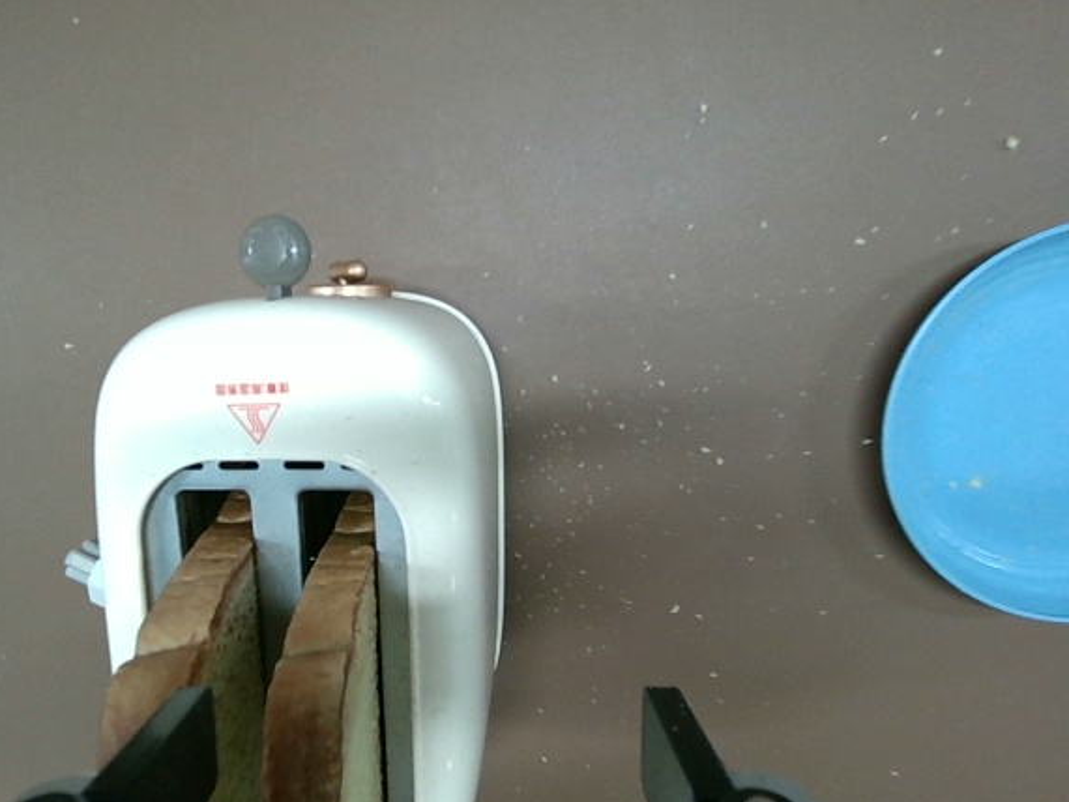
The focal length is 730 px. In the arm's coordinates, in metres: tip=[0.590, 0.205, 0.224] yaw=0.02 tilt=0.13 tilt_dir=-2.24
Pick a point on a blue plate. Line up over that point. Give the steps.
Blue plate: pixel (976, 433)
Spot straight below the gripper: (464, 574)
Gap right in the image ~ 0.246 m
Gap up in the image ~ 0.015 m
Image right, in the arm's axes = (cos(yaw), sin(yaw)) = (cos(0.02), sin(0.02)) = (1.000, 0.020)
Image up, in the arm's axes = (-sin(yaw), cos(yaw)) = (-0.020, 1.000)
Move = gap right * image right + gap up * image up = 0.246 * (1.000, 0.020) + 0.015 * (-0.020, 1.000) = (0.246, 0.020) m
Target = tip + move = (0.590, 0.205) + (0.246, 0.020) = (0.836, 0.225) m
Distance to move = sqrt(0.246**2 + 0.020**2) = 0.247 m
Lined up already (within 0.02 m)? 0.247 >= 0.02, so no
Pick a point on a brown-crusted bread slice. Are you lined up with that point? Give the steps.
Brown-crusted bread slice: pixel (322, 771)
Spot straight below the gripper: (464, 574)
Gap right in the image ~ -0.026 m
Gap up in the image ~ -0.019 m
Image right, in the arm's axes = (cos(yaw), sin(yaw)) = (cos(0.02), sin(0.02)) = (1.000, 0.020)
Image up, in the arm's axes = (-sin(yaw), cos(yaw)) = (-0.020, 1.000)
Move = gap right * image right + gap up * image up = -0.026 * (1.000, 0.020) + (-0.019) * (-0.020, 1.000) = (-0.026, -0.020) m
Target = tip + move = (0.590, 0.205) + (-0.026, -0.020) = (0.564, 0.185) m
Distance to move = sqrt((-0.026)**2 + (-0.020)**2) = 0.033 m
Lined up (within 0.02 m)? 0.033 >= 0.02, so no
